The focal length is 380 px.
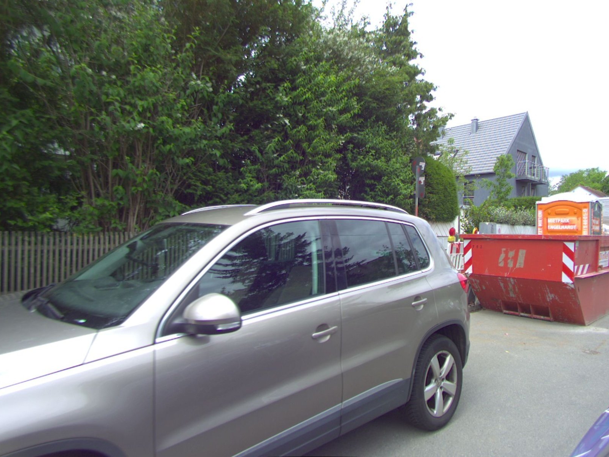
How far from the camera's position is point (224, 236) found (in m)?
1.97

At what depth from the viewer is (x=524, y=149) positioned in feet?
103

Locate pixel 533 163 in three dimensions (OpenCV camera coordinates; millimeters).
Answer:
(19667, -5329, 31927)

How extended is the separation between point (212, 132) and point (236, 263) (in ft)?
9.30

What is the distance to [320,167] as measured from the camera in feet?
23.7

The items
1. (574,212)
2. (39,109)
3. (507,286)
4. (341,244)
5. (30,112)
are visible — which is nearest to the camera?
(341,244)

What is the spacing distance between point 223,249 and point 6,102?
3.59 meters

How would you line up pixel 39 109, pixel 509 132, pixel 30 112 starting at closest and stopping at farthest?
pixel 30 112, pixel 39 109, pixel 509 132

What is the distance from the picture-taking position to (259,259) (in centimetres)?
318

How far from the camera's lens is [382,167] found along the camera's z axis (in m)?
7.95

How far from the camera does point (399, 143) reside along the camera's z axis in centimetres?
851

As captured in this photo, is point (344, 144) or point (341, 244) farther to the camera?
point (344, 144)

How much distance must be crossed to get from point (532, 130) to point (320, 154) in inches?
1285

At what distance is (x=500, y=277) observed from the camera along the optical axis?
638 centimetres

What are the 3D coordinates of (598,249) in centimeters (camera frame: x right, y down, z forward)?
(482, 33, 608)

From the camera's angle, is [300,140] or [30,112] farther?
[300,140]

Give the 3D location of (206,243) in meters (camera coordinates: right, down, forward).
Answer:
(-0.48, 0.07, 1.87)

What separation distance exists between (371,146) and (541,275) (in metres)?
3.92

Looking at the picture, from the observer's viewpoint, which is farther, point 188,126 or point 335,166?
point 335,166

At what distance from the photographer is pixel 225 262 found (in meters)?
3.39

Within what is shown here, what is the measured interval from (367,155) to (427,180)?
2.50 meters

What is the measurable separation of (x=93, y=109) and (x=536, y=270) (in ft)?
21.8

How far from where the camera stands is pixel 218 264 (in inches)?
131
